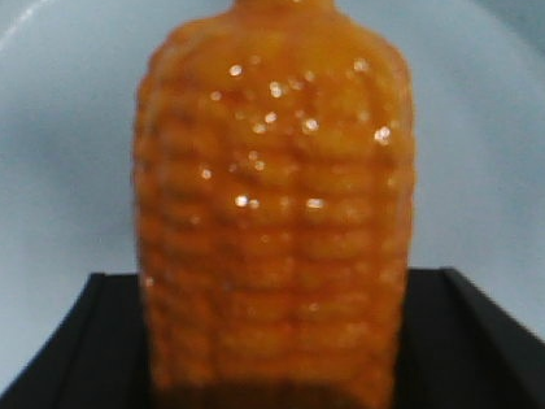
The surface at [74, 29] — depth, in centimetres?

approximately 15.1 centimetres

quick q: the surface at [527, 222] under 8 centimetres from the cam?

nope

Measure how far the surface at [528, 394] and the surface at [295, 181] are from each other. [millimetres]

approximately 37 millimetres

